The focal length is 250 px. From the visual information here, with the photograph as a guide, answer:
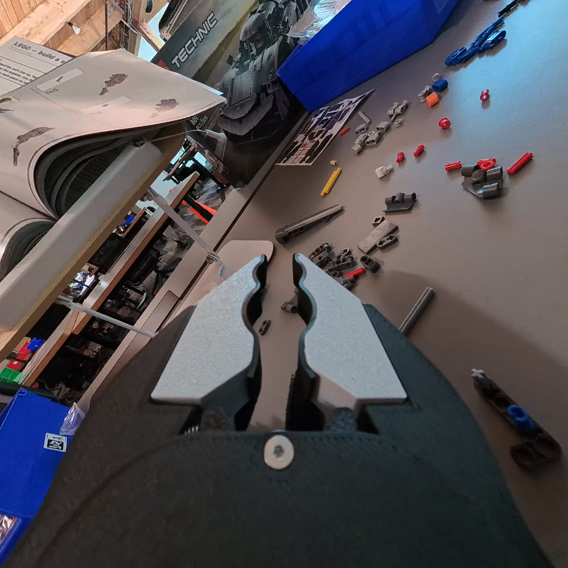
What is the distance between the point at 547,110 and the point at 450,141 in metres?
0.057

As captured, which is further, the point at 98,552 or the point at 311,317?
the point at 311,317

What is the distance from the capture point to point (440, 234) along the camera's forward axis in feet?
0.561

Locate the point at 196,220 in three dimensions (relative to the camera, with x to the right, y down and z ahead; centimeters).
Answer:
(-151.7, -110.9, 422.3)

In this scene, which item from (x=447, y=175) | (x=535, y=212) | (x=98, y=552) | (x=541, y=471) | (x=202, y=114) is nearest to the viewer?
(x=98, y=552)

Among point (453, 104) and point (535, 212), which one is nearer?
point (535, 212)

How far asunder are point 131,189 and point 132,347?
0.354 m

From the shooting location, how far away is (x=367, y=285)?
7.45 inches

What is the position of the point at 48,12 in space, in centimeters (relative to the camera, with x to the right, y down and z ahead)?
(-368.4, -424.5, 376.1)

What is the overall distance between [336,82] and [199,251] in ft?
1.385

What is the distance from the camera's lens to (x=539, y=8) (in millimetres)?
230

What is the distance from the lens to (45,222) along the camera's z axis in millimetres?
207

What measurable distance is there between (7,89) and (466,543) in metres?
0.520

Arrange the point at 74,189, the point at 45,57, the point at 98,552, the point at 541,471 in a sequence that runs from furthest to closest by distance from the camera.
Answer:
the point at 45,57 → the point at 74,189 → the point at 541,471 → the point at 98,552

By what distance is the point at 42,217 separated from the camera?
212mm

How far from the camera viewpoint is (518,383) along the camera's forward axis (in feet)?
0.354

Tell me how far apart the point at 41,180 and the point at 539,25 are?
1.459ft

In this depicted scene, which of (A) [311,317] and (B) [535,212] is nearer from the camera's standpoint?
(A) [311,317]

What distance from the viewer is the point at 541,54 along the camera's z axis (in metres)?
0.198

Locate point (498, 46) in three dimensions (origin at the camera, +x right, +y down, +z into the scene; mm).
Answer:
(209, -232, 240)

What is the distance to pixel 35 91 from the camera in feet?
0.914

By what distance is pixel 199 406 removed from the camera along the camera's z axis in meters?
0.062

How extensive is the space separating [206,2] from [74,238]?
51.0 cm
